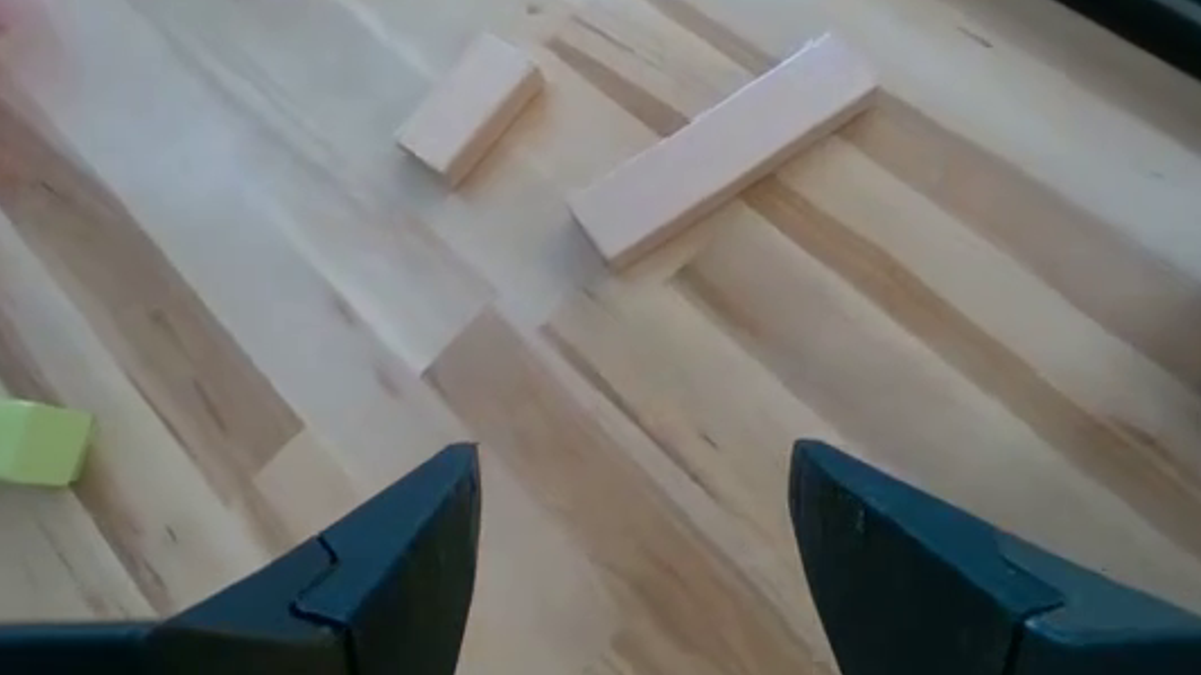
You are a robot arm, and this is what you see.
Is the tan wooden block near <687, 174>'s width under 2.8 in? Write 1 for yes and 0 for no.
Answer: 1
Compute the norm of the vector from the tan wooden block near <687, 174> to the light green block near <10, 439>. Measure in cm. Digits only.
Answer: 27.1
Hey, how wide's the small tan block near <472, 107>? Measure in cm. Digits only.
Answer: 3.2
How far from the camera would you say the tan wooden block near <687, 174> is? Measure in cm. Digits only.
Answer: 27.1
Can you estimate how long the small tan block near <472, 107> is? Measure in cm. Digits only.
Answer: 6.0
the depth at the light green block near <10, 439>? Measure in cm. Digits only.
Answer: 27.0
